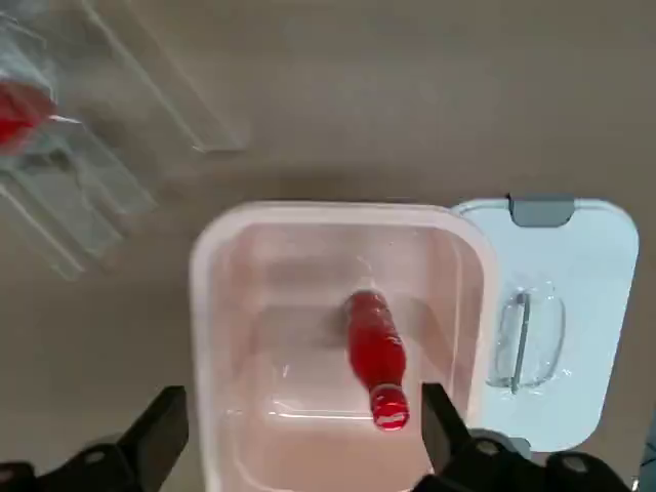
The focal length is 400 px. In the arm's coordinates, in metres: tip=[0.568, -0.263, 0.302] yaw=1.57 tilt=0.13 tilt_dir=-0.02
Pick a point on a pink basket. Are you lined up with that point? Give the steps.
Pink basket: at (220, 339)
Going straight down, the gripper lands at: (322, 233)
Offset right in the image ≈ -0.088 m
Offset up in the image ≈ -0.069 m
Image right, in the arm's axes = (cos(yaw), sin(yaw)) = (cos(1.57), sin(1.57)) = (0.001, 1.000)
Image up, in the arm's axes = (-sin(yaw), cos(yaw)) = (-1.000, 0.001)
Move = offset right * image right + offset up * image up = -0.088 * (0.001, 1.000) + (-0.069) * (-1.000, 0.001) = (0.069, -0.088) m
Target = tip + move = (0.568, -0.263) + (0.069, -0.088) = (0.637, -0.351) m
Length of the move = sqrt(0.069^2 + (-0.088)^2) = 0.112 m
Lined up (within 0.02 m)? 0.112 >= 0.02, so no
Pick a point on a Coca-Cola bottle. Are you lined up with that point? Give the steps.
Coca-Cola bottle: at (376, 343)
Going straight down, the gripper lands at: (322, 233)
Offset right in the image ≈ 0.048 m
Offset up in the image ≈ -0.079 m
Image right, in the arm's axes = (cos(yaw), sin(yaw)) = (cos(1.57), sin(1.57)) = (0.001, 1.000)
Image up, in the arm's axes = (-sin(yaw), cos(yaw)) = (-1.000, 0.001)
Move = offset right * image right + offset up * image up = 0.048 * (0.001, 1.000) + (-0.079) * (-1.000, 0.001) = (0.079, 0.048) m
Target = tip + move = (0.568, -0.263) + (0.079, 0.048) = (0.647, -0.215) m
Length of the move = sqrt(0.079^2 + 0.048^2) = 0.092 m
Lined up (within 0.02 m)? 0.092 >= 0.02, so no
